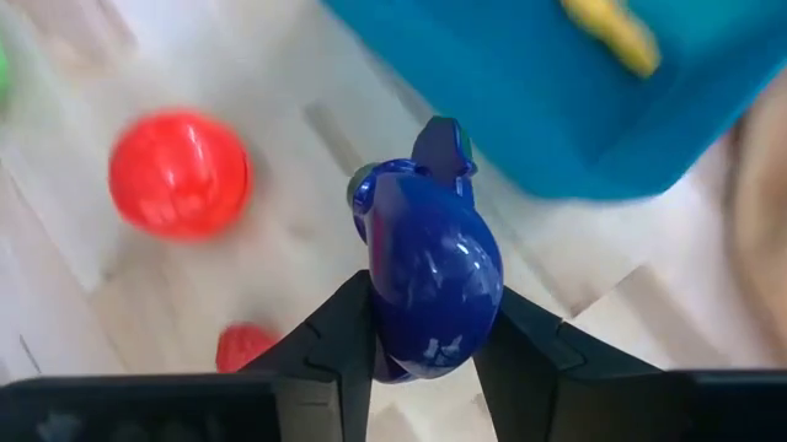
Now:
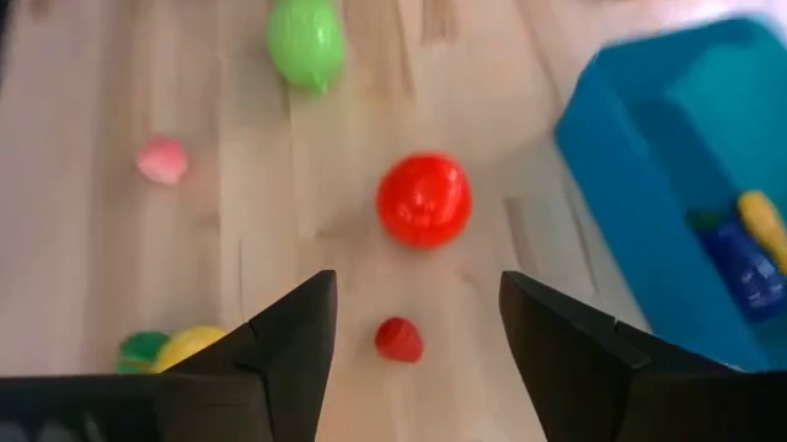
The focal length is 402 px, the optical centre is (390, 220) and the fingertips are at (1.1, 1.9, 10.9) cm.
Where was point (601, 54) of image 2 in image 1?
out of view
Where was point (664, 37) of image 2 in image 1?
out of view
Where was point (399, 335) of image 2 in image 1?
[231, 349]
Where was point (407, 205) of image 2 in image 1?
[154, 199]
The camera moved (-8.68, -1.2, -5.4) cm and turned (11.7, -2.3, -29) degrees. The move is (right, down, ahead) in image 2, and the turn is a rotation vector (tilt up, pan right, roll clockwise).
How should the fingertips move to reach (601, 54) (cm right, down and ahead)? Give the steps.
In image 1: out of view, so can't triangulate
Depth ~ 22.1 cm
Right of the camera ~ 11.8 cm
Down from the camera ~ -9.3 cm
Offset = (right, down, depth) - fingertips = (11.8, -9.3, 22.1) - (1.1, 1.9, 10.9) = (10.7, -11.2, 11.2) cm
Would closing now pinch that exact spot? no
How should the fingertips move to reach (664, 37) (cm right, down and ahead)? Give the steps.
In image 1: out of view, so can't triangulate
Depth ~ 22.7 cm
Right of the camera ~ 15.7 cm
Down from the camera ~ -10.5 cm
Offset = (right, down, depth) - fingertips = (15.7, -10.5, 22.7) - (1.1, 1.9, 10.9) = (14.6, -12.4, 11.8) cm
Would closing now pinch that exact spot? no
